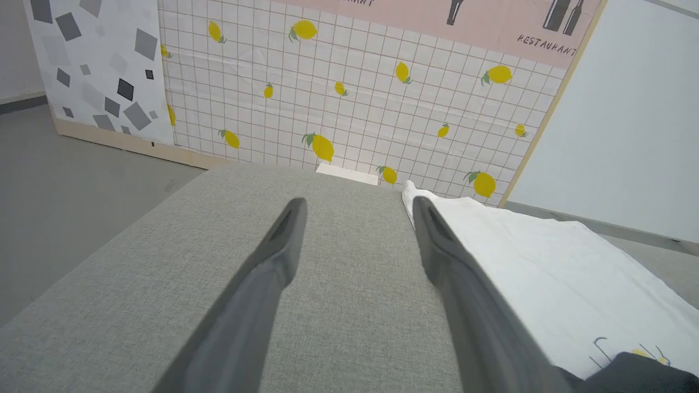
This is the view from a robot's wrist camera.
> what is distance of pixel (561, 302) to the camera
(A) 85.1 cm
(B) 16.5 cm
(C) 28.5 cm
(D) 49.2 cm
C
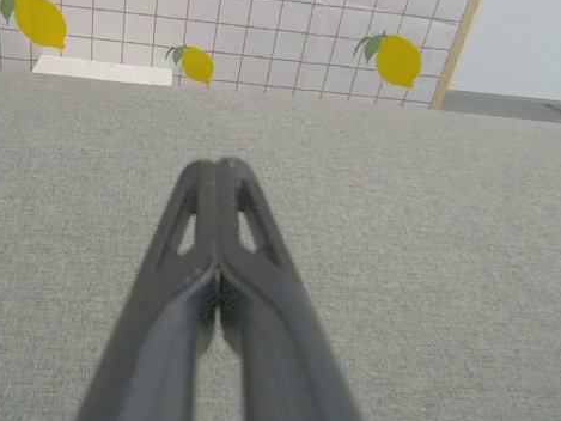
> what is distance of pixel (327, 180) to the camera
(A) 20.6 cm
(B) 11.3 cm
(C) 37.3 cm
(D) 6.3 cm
C
